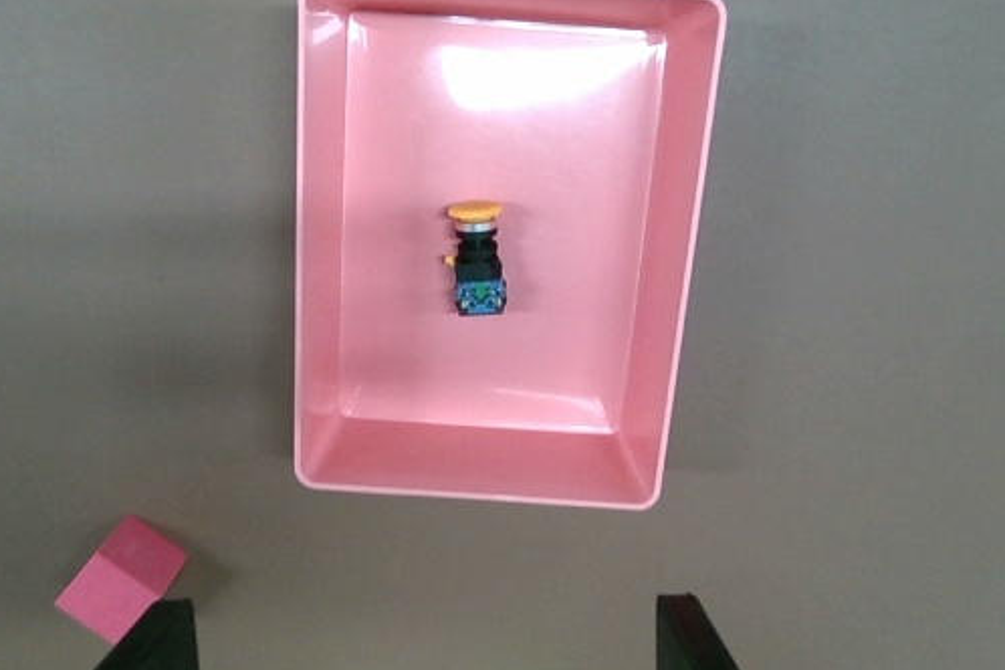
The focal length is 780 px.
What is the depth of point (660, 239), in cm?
53.0
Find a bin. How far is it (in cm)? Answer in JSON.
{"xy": [689, 241], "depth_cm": 47.3}
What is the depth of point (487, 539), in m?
0.637
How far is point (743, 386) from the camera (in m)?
0.599
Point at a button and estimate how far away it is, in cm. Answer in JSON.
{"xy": [475, 257], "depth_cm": 54.2}
